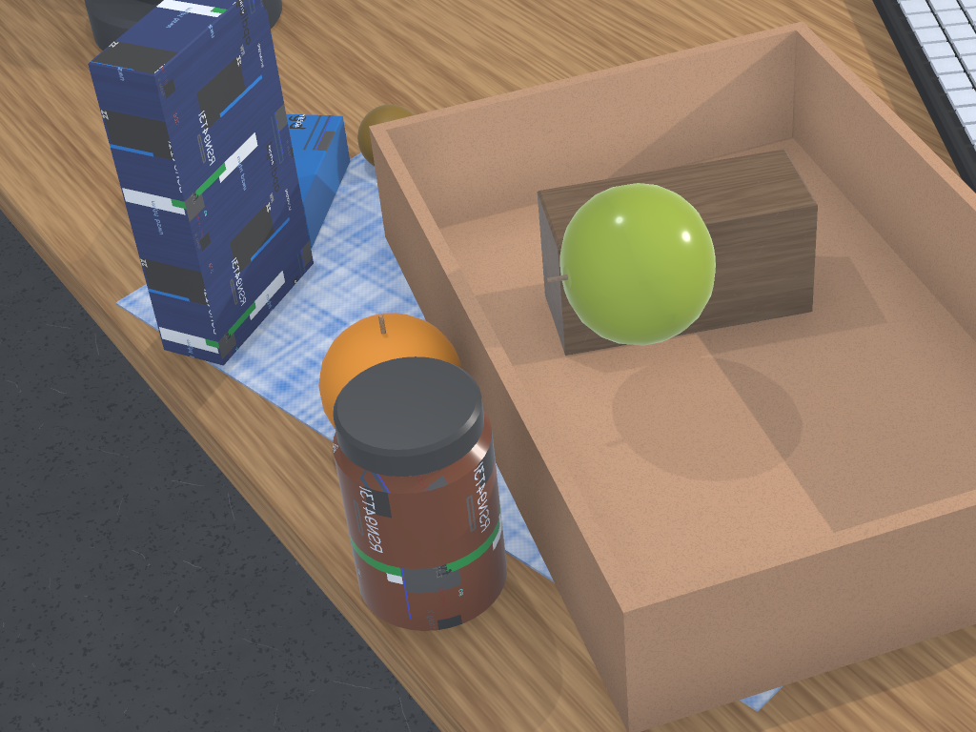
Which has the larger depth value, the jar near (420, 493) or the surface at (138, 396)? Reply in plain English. The surface at (138, 396), by depth.
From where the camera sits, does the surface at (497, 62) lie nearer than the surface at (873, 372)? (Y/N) N
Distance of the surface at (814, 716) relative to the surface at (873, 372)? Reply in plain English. 21.6 cm
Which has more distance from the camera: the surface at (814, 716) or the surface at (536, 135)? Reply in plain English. The surface at (536, 135), I'd say.
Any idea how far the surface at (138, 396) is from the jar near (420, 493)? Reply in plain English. ~148.9 cm
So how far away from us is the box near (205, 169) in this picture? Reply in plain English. 84.4 cm from the camera.
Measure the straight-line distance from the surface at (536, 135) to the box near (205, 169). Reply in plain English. roughly 20.7 cm
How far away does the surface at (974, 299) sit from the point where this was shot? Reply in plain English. Approximately 85.2 cm.
